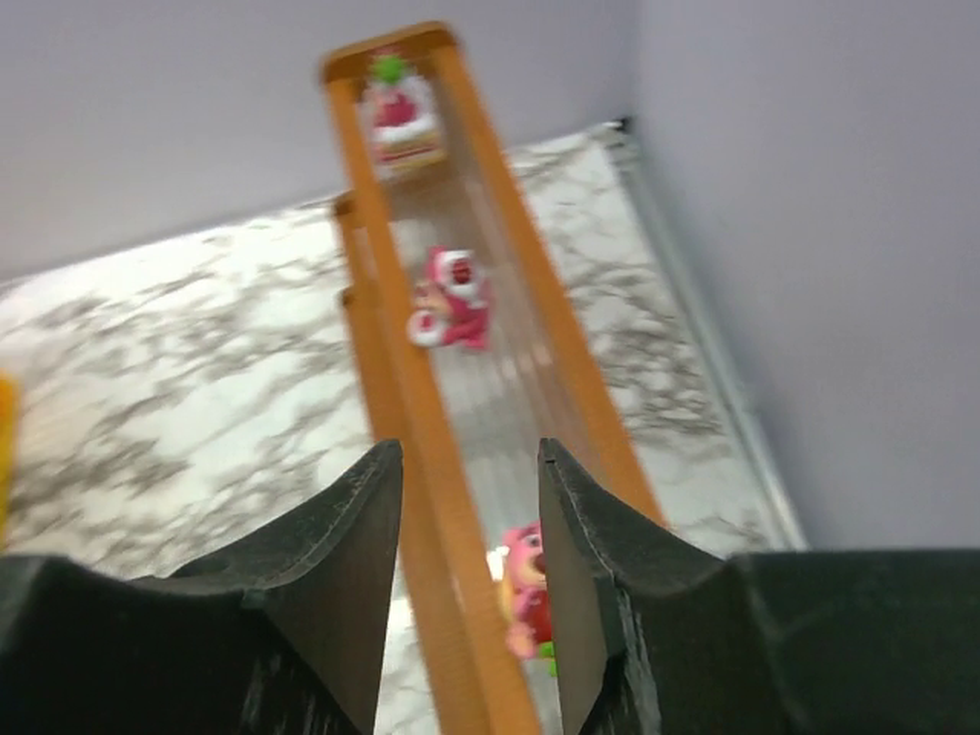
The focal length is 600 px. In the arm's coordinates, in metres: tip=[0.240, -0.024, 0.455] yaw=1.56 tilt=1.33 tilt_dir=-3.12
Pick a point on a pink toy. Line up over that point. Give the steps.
Pink toy: pixel (450, 314)
Spot straight below the gripper: (522, 547)
Gap right in the picture ≈ -0.030 m
Gap up in the picture ≈ 0.115 m
Picture right, in the arm's axes = (cos(yaw), sin(yaw)) = (cos(1.56), sin(1.56)) = (0.011, 1.000)
Picture up, in the arm's axes = (-sin(yaw), cos(yaw)) = (-1.000, 0.011)
Move = gap right × picture right + gap up × picture up = -0.030 × (0.011, 1.000) + 0.115 × (-1.000, 0.011) = (-0.115, -0.029) m
New position = tip + move = (0.240, -0.024) + (-0.115, -0.029) = (0.125, -0.053) m
Length of the move = √((-0.115)² + (-0.029)²) = 0.119 m
Lined up to begin with (within 0.02 m)? 0.119 ≥ 0.02, so no
